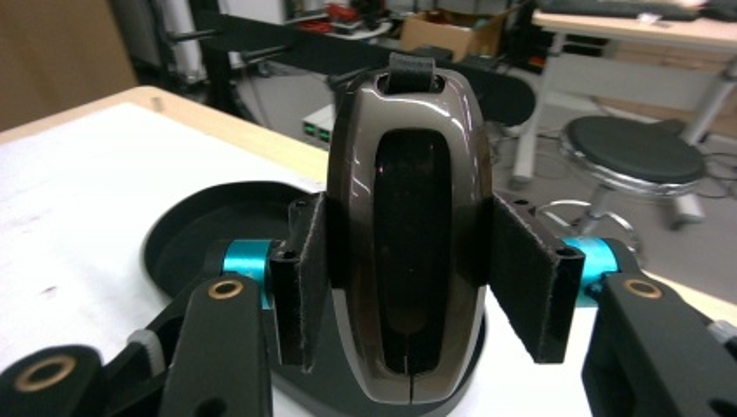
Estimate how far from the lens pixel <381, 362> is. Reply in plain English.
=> The depth is 0.092 m.
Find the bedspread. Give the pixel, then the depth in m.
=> This photo doesn't show any bedspread.
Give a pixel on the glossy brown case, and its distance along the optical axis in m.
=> <409, 235>, 0.084 m
